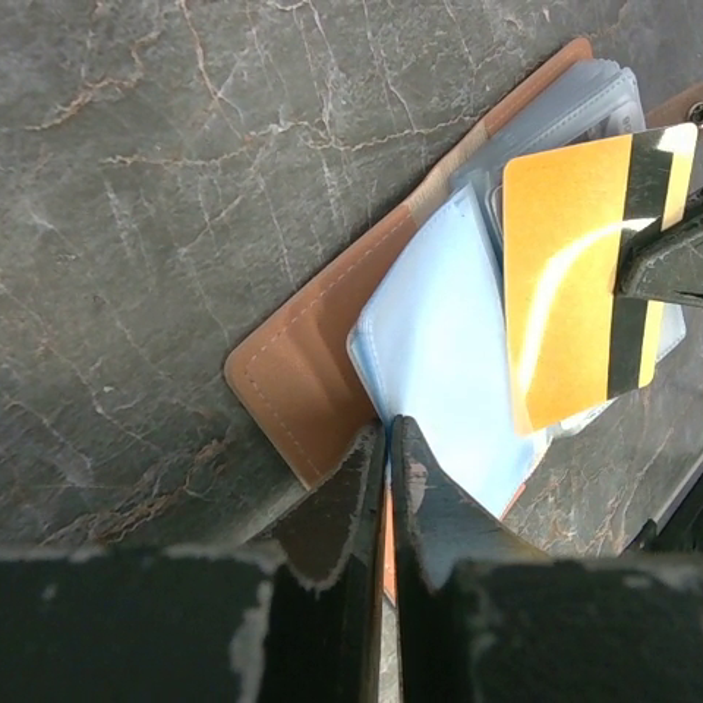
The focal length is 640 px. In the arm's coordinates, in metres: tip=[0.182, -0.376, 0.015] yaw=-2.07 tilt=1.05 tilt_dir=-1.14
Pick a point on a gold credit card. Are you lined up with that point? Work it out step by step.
Gold credit card: at (589, 191)
Where the gripper would land if lowered vertically: (363, 427)
Offset right in the image ≈ 0.049 m
Offset up in the image ≈ 0.058 m
Image right, in the arm's axes = (cos(yaw), sin(yaw)) = (cos(-2.07), sin(-2.07)) = (-0.479, -0.878)
Image up, in the arm's axes = (-sin(yaw), cos(yaw)) = (0.878, -0.479)
Move = offset right * image right + offset up * image up = 0.049 * (-0.479, -0.878) + 0.058 * (0.878, -0.479) = (0.027, -0.071) m
New position = tip + move = (0.182, -0.376) + (0.027, -0.071) = (0.209, -0.447) m
Length of the move = sqrt(0.027^2 + (-0.071)^2) = 0.076 m
Lined up (within 0.02 m)? 0.076 >= 0.02, so no
